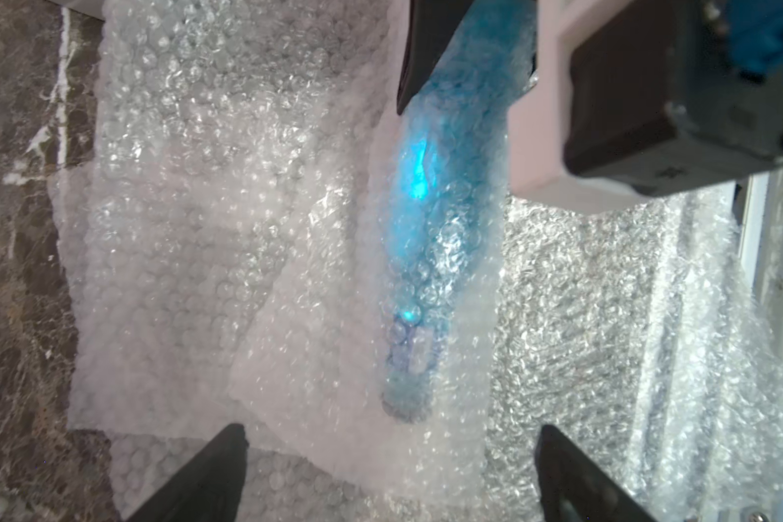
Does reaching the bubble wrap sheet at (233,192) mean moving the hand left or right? Left.
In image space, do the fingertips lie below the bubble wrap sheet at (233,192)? Yes.
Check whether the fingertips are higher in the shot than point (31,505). Yes.
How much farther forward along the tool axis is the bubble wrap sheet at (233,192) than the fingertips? 146 millimeters.
